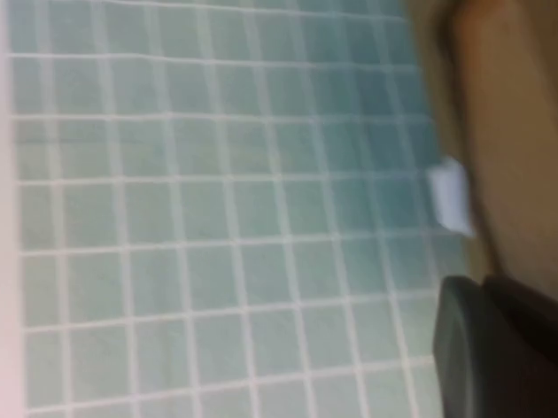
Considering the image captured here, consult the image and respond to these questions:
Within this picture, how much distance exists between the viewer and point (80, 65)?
1.321ft

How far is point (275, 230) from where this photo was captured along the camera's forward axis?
412 millimetres

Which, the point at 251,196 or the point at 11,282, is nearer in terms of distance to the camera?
the point at 11,282

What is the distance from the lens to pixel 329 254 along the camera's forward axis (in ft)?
1.385

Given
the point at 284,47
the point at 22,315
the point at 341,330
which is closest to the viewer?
the point at 22,315

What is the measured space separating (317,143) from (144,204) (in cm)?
15.0

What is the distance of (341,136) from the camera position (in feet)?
1.487

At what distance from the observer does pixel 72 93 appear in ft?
1.293

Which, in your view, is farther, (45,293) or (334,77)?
(334,77)

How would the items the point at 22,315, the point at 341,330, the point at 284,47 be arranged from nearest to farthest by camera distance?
the point at 22,315, the point at 341,330, the point at 284,47

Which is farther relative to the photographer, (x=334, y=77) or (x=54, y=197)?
(x=334, y=77)

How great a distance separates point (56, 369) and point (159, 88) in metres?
0.216

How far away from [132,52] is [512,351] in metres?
0.395

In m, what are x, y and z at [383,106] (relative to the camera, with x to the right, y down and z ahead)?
(0.091, -0.090, 0.474)

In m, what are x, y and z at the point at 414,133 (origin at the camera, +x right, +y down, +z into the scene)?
(0.120, -0.067, 0.476)

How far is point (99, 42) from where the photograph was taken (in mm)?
412

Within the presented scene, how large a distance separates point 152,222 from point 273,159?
10.9 cm

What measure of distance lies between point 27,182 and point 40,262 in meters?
0.056

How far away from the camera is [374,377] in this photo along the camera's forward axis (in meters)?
0.405

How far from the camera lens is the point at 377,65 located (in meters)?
0.484

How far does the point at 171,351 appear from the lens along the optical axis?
1.194ft

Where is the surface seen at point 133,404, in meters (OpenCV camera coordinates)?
(-0.094, 0.127, 0.347)

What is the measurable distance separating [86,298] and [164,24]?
0.225m
